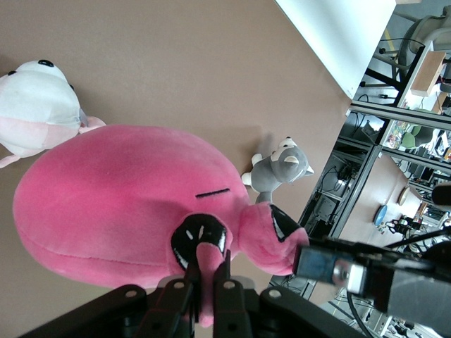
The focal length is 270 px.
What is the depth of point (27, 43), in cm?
41.0
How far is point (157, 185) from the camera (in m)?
0.177
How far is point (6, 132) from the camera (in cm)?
30.9
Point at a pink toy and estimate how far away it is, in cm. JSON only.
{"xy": [113, 215], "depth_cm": 17.0}
